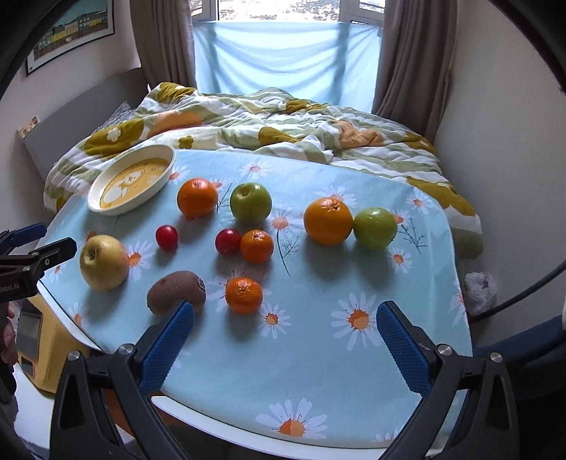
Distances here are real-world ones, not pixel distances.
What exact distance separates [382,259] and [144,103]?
1.338 metres

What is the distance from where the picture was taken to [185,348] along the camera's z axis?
182 millimetres

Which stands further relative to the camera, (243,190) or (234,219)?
(234,219)

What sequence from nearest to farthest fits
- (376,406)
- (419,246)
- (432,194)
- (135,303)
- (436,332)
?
(376,406)
(436,332)
(135,303)
(419,246)
(432,194)

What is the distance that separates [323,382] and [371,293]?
4.35 inches

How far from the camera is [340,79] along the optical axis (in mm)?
1124

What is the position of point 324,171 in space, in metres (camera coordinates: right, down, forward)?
(0.070, -0.121, 0.357)

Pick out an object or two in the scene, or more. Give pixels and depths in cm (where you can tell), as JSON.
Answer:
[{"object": "desk", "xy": [226, 429]}, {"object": "light blue daisy cloth", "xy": [318, 357], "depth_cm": 18.3}, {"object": "rumpled green-and-yellow quilt", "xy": [268, 120]}]

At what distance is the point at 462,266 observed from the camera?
0.435 meters

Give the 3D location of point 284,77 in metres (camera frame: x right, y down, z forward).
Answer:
(0.007, -1.134, 1.187)

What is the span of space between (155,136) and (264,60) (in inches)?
37.94

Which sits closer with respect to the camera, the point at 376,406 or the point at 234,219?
the point at 376,406

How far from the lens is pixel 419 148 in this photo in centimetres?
80.0

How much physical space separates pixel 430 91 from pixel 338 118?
27.44 inches

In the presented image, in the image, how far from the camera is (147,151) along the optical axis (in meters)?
0.370

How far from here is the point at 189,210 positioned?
0.863 feet

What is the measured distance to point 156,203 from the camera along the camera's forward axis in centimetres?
30.8

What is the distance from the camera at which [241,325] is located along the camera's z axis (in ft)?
0.663
